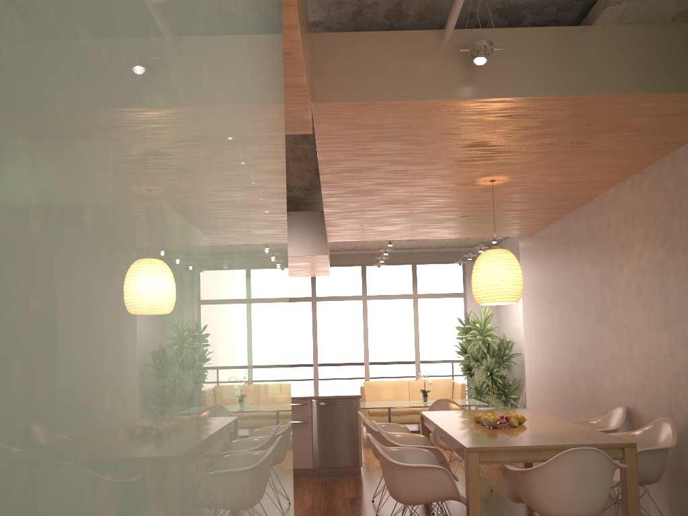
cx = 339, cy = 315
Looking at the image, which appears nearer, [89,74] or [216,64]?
[89,74]

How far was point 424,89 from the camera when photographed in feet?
10.8

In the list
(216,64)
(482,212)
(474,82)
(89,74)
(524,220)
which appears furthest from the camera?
(524,220)

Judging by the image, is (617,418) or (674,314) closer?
(674,314)

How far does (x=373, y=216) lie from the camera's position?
6146 mm

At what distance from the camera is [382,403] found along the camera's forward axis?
925 cm

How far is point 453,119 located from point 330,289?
8416mm

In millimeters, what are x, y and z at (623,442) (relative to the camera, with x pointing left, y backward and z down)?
(-1720, -3599, 770)

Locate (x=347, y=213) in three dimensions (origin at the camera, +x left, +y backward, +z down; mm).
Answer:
(-75, -5993, -1034)

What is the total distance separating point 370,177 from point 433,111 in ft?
4.32

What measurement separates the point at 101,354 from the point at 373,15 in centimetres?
372

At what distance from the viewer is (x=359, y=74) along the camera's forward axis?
3.30m

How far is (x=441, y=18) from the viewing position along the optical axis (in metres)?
3.58

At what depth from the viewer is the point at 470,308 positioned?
11.9m

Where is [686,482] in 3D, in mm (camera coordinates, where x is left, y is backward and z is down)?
(-2497, -4266, 1197)

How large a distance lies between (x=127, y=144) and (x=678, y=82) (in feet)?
12.4

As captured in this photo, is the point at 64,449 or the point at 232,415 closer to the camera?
the point at 64,449

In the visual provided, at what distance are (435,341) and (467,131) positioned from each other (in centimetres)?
834

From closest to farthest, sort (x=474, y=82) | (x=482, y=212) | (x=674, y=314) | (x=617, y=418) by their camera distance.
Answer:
1. (x=474, y=82)
2. (x=674, y=314)
3. (x=617, y=418)
4. (x=482, y=212)

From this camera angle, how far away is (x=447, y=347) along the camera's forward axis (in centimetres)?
1187

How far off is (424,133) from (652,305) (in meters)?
2.36

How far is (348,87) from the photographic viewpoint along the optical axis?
10.8 feet

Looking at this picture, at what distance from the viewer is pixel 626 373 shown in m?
5.12
